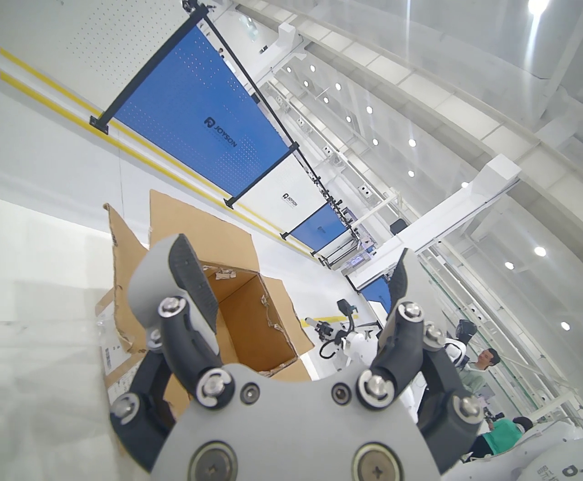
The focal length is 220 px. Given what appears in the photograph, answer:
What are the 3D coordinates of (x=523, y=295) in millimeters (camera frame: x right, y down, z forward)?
(7691, 1865, 6869)

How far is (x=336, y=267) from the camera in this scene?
662.1cm

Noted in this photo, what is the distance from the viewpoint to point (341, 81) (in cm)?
929.5

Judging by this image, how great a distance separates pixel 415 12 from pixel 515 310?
10.24 m

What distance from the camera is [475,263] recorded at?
769.6cm

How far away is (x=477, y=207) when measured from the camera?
19.459ft

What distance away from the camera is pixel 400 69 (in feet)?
24.55

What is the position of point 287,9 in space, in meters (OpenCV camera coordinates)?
(-0.456, -10.435, 9.141)

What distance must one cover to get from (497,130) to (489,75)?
5.147 feet

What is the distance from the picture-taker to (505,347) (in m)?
7.11

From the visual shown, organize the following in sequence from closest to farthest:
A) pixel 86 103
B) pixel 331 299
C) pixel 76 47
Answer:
pixel 76 47
pixel 86 103
pixel 331 299

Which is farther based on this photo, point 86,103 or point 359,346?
point 86,103

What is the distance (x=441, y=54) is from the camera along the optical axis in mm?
6339

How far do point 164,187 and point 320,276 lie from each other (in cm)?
360.0

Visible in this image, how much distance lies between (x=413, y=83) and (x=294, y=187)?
729.1 cm

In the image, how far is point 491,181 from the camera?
548.8 centimetres

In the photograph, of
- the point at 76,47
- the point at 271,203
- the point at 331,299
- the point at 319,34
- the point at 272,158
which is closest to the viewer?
the point at 76,47

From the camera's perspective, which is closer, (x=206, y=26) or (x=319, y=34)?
(x=206, y=26)

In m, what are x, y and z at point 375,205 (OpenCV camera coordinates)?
(3.228, -1.469, 8.950)

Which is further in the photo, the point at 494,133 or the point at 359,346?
the point at 494,133

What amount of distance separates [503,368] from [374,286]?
548.6 centimetres

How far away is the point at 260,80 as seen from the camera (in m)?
9.74

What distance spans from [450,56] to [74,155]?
934.4cm
